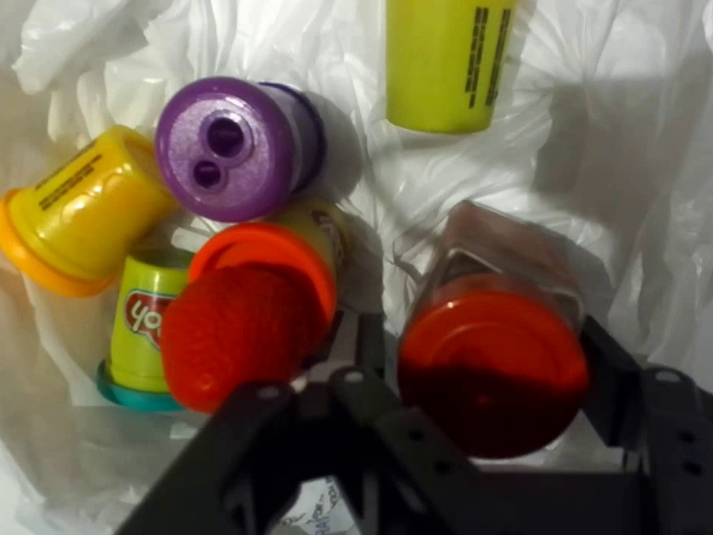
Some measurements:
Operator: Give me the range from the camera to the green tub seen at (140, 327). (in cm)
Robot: Looks like 21.0 cm.
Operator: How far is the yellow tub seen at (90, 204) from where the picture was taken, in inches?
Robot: I'd estimate 7.9 in.
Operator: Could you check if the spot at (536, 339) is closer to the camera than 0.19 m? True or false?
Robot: True.
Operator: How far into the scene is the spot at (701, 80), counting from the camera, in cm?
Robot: Around 13.8 cm.
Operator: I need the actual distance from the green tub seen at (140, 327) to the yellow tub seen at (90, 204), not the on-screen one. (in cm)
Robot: Estimated: 4.8 cm.
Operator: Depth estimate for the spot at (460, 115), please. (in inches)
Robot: Depth: 6.9 in.
